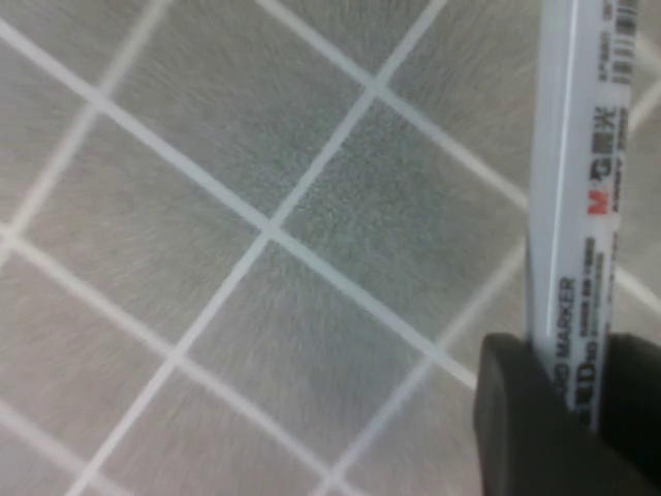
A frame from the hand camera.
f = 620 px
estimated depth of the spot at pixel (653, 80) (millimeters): 149
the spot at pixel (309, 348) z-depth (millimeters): 167
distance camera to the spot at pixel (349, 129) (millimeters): 158
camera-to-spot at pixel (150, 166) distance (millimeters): 164
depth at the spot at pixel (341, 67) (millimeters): 156
